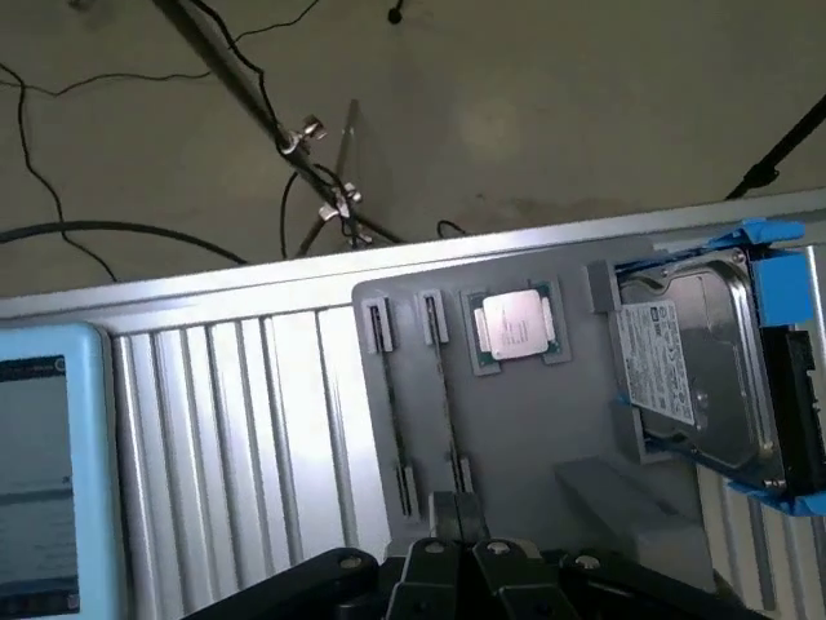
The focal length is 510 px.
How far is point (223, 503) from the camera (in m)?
0.353
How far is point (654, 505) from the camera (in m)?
0.237
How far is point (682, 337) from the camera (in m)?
0.244
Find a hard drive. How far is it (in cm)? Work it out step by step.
Location: (718, 384)
Opposite edges: (703, 254), (730, 477)
Size in pixels = sqrt((730 - 703)^2 + (477 - 254)^2) = 225 px
True size ≈ 10.0 cm
Depth = focal length * true size / size in pixels = 510 * 10.0 / 225 = 22.7 cm
